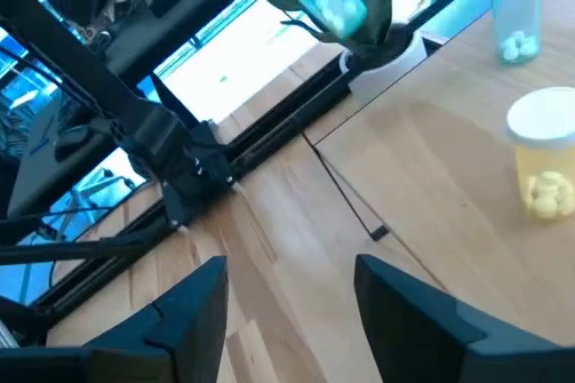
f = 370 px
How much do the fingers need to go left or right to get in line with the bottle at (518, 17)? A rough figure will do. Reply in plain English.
That's 5 in to the right.
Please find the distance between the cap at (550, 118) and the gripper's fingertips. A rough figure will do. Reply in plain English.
I estimate 4 in.
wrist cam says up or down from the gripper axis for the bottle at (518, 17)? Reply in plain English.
Move the hand up.
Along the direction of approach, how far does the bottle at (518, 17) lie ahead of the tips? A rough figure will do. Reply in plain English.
Still 6 in.
